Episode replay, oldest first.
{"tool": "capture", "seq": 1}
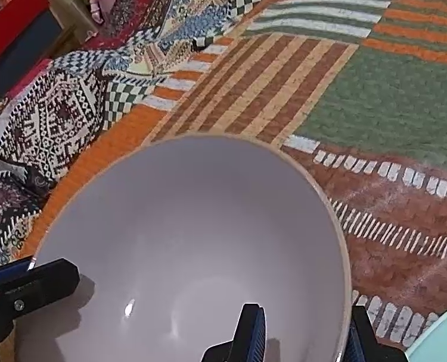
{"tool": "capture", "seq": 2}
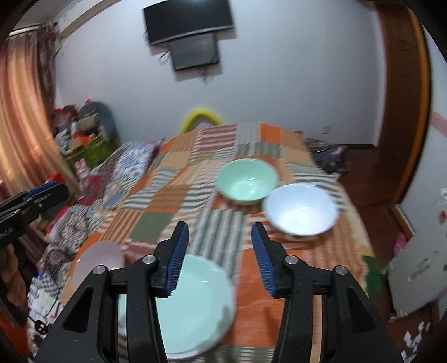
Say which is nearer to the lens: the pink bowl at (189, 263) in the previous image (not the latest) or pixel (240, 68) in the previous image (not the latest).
The pink bowl at (189, 263) in the previous image (not the latest)
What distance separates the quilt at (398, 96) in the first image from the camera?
Roughly 20.5 cm
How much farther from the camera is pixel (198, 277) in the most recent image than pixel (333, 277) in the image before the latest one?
15.3 cm
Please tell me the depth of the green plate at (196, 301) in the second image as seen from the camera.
Roughly 22.2 cm
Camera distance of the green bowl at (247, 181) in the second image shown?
Roughly 44.6 cm
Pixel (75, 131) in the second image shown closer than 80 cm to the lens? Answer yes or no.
No
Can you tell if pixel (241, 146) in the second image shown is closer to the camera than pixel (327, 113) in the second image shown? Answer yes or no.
Yes
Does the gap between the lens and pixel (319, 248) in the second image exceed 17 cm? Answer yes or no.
Yes
